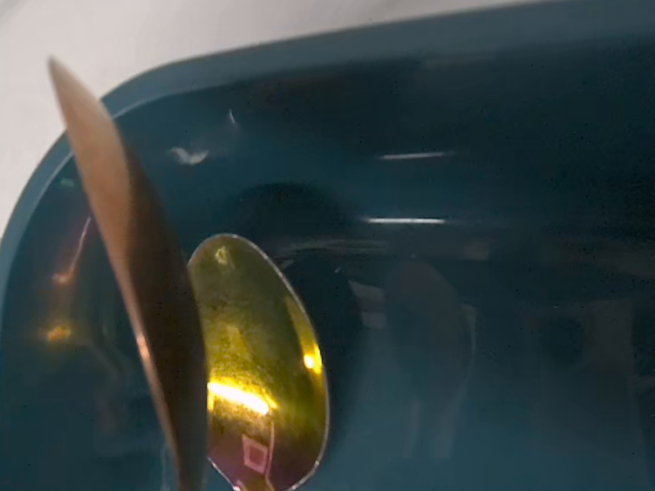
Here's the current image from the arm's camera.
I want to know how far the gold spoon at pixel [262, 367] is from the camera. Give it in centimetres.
About 12.7 centimetres from the camera.
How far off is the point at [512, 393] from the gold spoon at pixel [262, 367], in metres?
0.054 metres or so.
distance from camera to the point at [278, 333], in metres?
Around 0.129 metres.
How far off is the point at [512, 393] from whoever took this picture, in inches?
Close to 5.5 inches.
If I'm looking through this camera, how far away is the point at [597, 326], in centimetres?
13.8 centimetres, roughly.
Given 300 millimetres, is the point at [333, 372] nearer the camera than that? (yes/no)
Yes.
